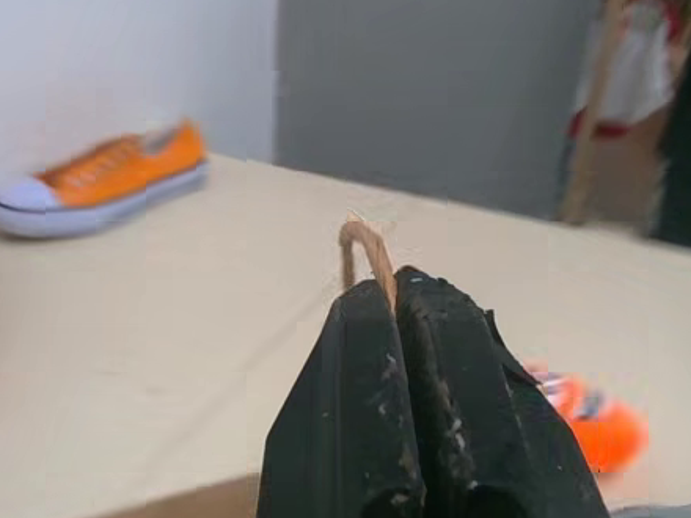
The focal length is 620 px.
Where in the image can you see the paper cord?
[363, 251]

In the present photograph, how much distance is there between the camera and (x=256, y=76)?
0.984m

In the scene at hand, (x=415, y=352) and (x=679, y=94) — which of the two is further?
(x=679, y=94)

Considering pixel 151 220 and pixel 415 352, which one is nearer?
pixel 415 352

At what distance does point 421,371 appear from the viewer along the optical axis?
7.0 cm

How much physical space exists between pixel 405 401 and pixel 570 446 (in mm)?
17

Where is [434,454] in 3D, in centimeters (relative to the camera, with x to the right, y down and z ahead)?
(0.9, 1.9, 6.1)

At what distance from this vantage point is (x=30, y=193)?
0.572 m

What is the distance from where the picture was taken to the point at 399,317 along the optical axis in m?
0.081

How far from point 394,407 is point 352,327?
1.4 centimetres

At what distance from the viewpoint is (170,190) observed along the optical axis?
681mm

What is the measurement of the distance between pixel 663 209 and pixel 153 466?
89.3 cm

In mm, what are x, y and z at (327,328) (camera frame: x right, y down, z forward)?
(-2, 9, 77)

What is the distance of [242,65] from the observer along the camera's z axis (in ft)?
3.084

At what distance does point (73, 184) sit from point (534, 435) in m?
0.600

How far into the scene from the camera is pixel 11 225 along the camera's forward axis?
55.9cm

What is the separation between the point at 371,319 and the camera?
7.4cm
